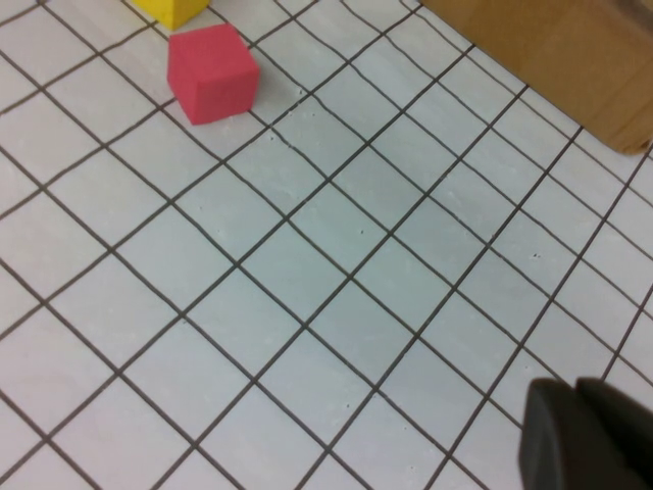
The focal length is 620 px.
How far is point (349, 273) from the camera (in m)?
0.332
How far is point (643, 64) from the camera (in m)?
0.369
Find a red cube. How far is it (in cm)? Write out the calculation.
Pixel: (211, 75)
Edges: (202, 28), (224, 117)
Size in the image = √((224 - 202)² + (117 - 28)²) = 92 px
Real size ≈ 4.9 cm
Distance from the camera = focal length × real size / size in the image = 620 × 4.9 / 92 = 33.0 cm
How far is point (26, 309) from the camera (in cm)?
27.9
